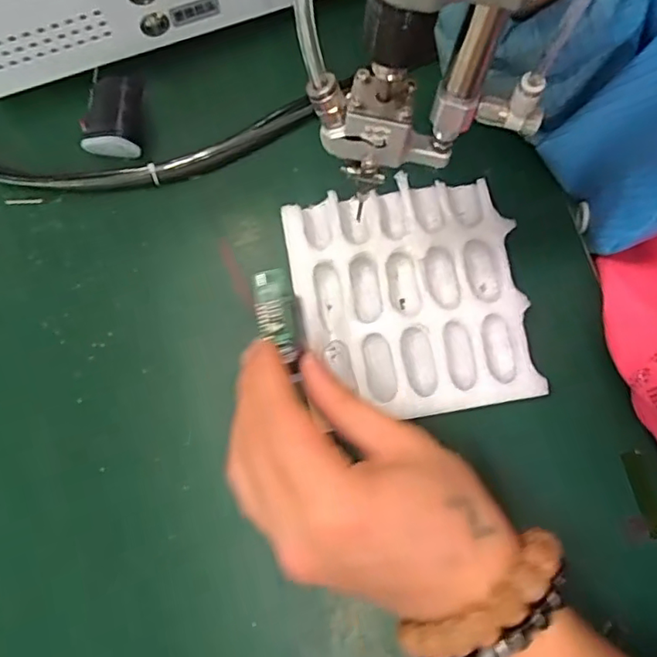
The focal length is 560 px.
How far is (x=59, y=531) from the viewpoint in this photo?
0.302m

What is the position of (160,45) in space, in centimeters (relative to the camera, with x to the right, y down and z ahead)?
(-10.5, -17.7, 35.1)

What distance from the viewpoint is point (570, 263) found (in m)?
0.353

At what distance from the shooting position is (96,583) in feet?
0.989

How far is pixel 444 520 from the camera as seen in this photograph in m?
0.198

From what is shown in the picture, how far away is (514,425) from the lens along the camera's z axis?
0.343 metres

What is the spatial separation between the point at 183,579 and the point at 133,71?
306mm

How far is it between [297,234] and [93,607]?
23.2 cm

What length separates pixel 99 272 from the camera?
0.337m

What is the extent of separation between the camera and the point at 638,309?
1.012 ft

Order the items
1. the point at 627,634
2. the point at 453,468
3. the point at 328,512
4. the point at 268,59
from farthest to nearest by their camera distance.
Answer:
the point at 268,59 > the point at 627,634 > the point at 453,468 > the point at 328,512

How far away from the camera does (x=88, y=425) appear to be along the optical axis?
1.038ft

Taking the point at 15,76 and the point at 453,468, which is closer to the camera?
the point at 453,468

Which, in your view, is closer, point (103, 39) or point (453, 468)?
point (453, 468)

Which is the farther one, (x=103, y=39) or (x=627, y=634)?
(x=103, y=39)

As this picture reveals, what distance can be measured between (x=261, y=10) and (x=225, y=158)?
0.098 meters

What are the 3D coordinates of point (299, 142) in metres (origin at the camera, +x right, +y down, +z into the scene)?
(-0.018, -0.118, 0.354)

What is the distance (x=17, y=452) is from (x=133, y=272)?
0.391ft

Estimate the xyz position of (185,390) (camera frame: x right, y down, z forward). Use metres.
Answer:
(-0.083, 0.036, 0.325)

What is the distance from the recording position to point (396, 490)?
0.195 meters

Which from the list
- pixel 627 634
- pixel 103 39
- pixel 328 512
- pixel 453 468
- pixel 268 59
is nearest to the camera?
pixel 328 512

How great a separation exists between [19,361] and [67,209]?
0.318 ft

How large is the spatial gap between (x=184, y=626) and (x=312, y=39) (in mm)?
291
